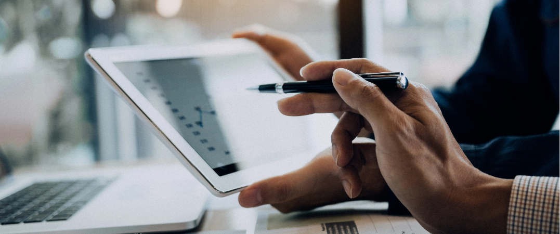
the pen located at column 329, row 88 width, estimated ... 0.9 cm
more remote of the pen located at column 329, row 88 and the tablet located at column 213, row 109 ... the tablet
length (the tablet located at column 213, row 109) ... 23.0 cm
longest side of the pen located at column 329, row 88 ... 12.4 cm
